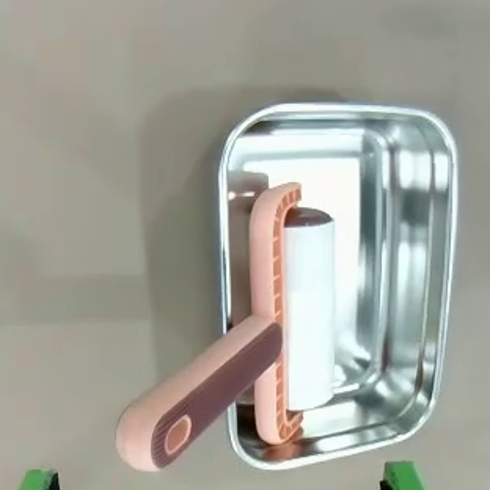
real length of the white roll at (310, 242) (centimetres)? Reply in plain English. About 10.5 centimeters, I think.
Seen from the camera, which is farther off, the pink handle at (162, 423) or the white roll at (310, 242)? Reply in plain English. That's the white roll.
